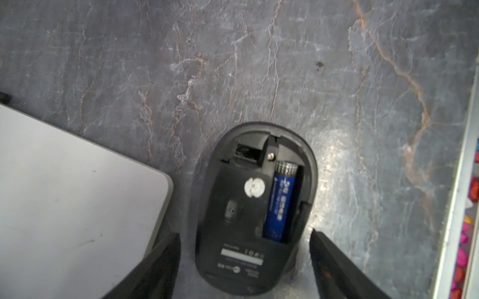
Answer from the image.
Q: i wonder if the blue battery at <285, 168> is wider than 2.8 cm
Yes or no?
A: No
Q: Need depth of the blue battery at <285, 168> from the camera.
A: About 9.3 cm
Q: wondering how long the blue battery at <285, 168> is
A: About 4.2 cm
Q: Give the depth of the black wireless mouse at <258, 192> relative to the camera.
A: About 9.2 cm
